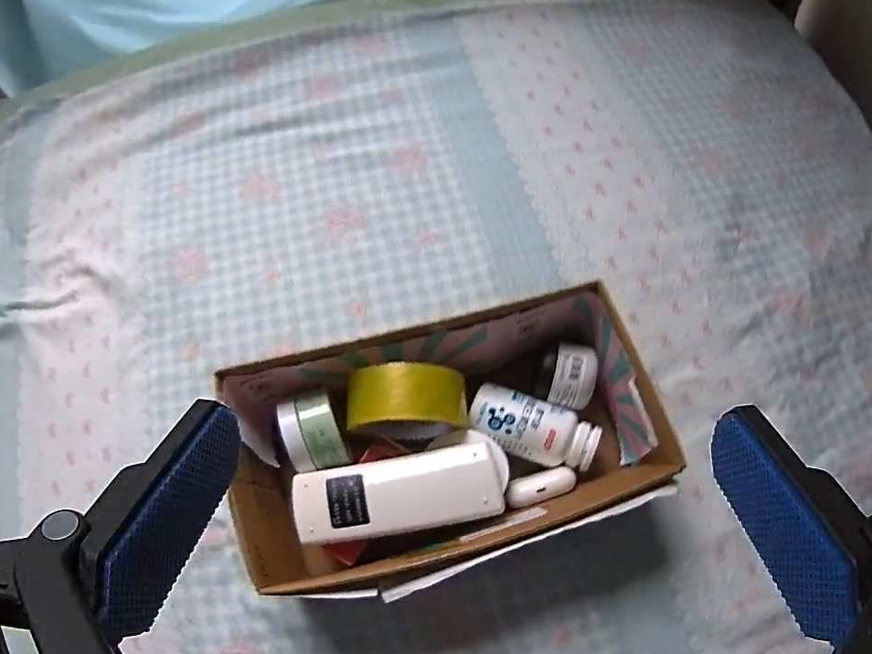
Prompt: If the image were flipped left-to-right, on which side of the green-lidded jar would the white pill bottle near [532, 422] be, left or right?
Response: Left

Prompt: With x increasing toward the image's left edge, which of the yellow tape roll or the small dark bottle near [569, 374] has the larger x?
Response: The yellow tape roll

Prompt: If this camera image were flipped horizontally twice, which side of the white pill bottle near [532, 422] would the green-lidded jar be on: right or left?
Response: Left

